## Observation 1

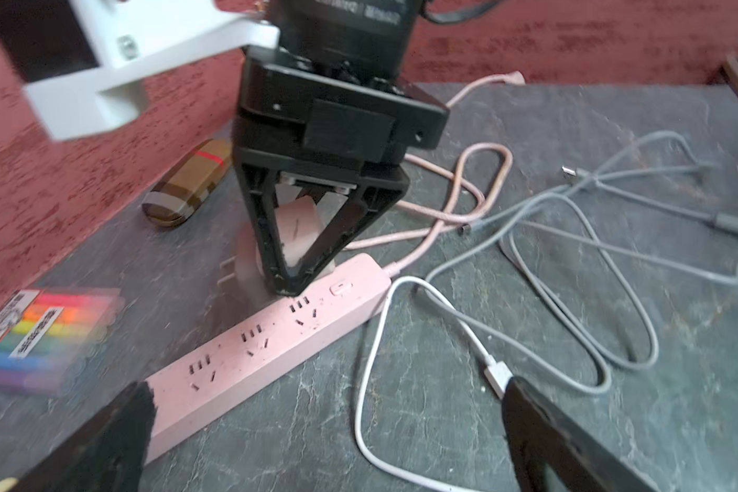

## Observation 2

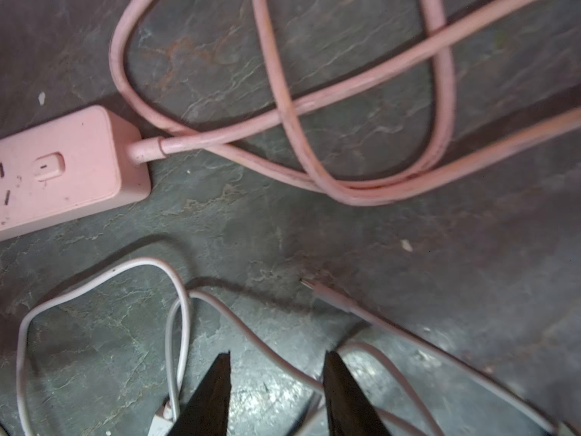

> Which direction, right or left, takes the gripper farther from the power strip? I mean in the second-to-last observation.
right
